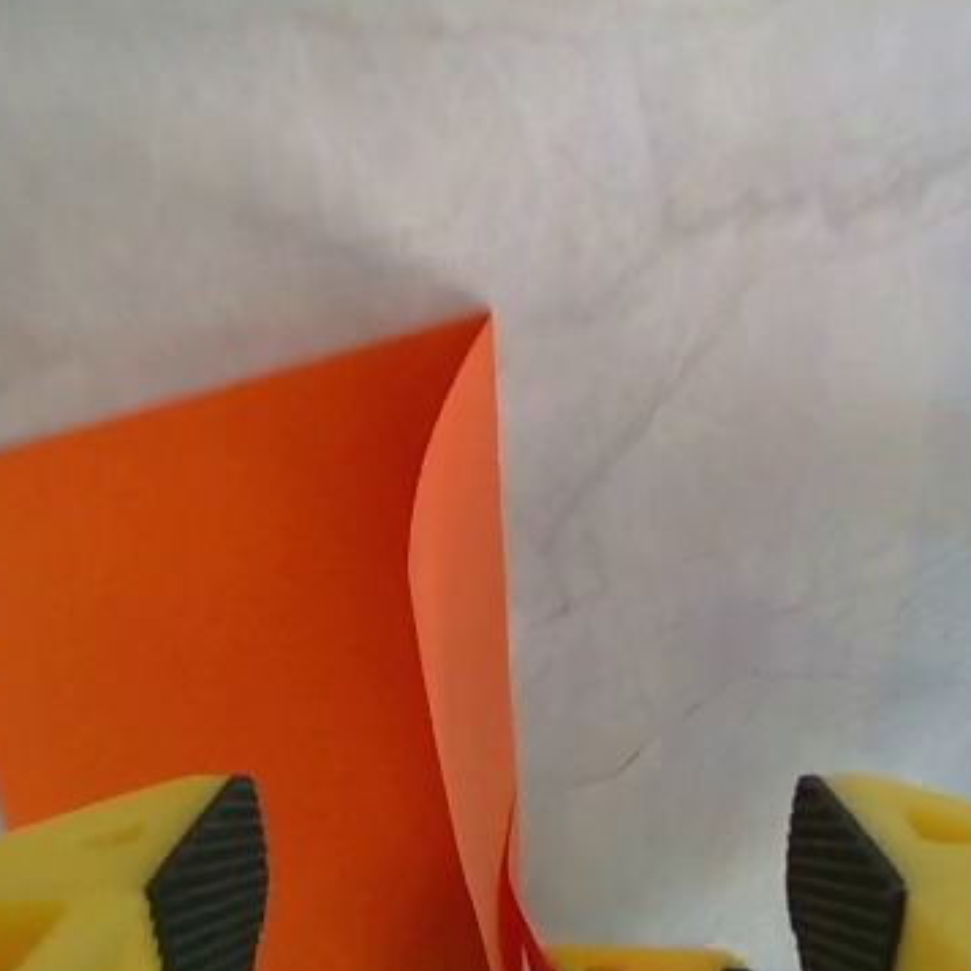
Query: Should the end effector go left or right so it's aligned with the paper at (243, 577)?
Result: From what I can see, left.
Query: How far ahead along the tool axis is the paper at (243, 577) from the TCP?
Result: 7 cm or so.
